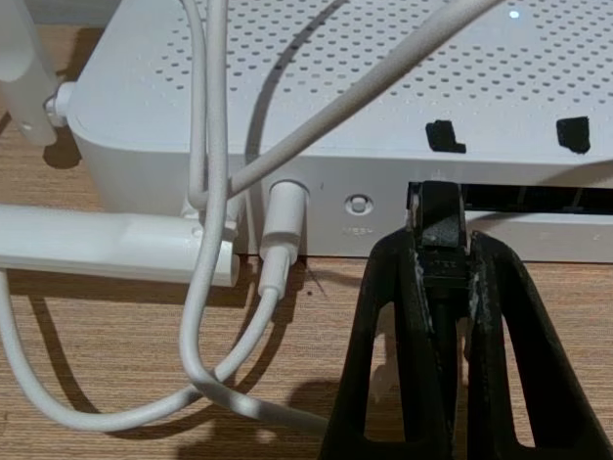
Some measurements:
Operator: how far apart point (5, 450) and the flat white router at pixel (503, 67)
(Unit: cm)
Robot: Around 15.8 cm.
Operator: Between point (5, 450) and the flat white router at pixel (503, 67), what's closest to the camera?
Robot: Point (5, 450).
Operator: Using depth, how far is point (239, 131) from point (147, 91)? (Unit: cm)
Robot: Around 3.1 cm.
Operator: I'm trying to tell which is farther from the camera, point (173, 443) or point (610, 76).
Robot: Point (610, 76).
